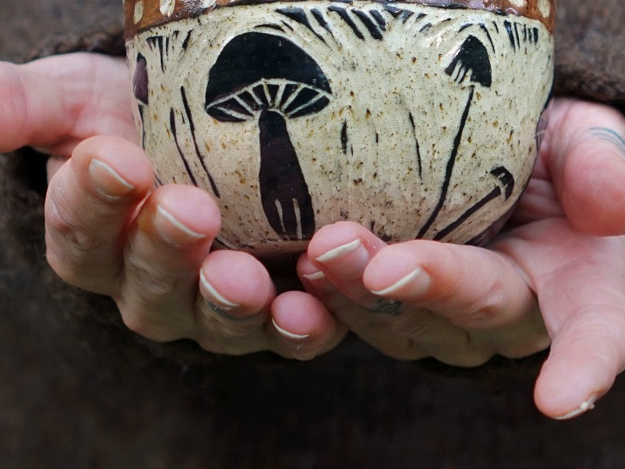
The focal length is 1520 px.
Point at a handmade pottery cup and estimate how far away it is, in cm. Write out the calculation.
Location: (340, 71)
Edge pixels: (128, 52), (547, 93)
Size in the image = sqrt((547 - 128)**2 + (93 - 52)**2) = 421 px
Actual size ~ 10.3 cm
Distance = focal length * actual size / size in the image = 1520 * 10.3 / 421 = 37.2 cm
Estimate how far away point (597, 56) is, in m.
0.433
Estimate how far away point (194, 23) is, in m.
0.372
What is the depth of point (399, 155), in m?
0.371
